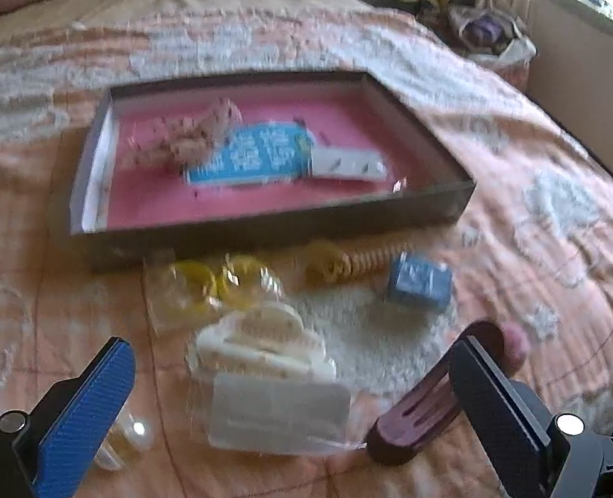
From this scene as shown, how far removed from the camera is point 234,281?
0.233 metres

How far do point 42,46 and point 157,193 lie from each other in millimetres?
512

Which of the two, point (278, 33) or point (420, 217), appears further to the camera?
point (278, 33)

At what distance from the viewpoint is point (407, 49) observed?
0.625 meters

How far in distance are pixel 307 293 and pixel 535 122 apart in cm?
43.8

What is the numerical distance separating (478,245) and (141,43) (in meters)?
0.565

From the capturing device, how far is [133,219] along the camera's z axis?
0.894ft

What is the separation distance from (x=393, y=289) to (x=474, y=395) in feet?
0.513

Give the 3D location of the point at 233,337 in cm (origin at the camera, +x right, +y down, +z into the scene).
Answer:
(-3.9, 4.8, 20.2)

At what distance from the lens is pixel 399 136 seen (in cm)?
38.5

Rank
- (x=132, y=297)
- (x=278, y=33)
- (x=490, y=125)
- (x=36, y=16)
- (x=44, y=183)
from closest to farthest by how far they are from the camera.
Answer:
(x=132, y=297) → (x=44, y=183) → (x=490, y=125) → (x=278, y=33) → (x=36, y=16)

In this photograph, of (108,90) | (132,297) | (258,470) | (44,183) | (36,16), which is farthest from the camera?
(36,16)

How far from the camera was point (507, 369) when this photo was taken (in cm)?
21.1

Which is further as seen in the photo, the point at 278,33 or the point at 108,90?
the point at 278,33

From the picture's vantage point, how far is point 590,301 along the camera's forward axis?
283 mm

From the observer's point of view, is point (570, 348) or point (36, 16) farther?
point (36, 16)

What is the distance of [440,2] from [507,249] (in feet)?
5.854

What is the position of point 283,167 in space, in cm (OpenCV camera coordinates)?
(-2.0, -7.0, 33.0)

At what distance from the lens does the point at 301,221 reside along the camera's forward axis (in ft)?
0.831

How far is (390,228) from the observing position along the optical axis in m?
0.294

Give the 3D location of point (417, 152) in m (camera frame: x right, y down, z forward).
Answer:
(0.110, -0.094, 0.360)

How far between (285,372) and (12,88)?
0.545 meters

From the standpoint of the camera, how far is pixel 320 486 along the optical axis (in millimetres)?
178
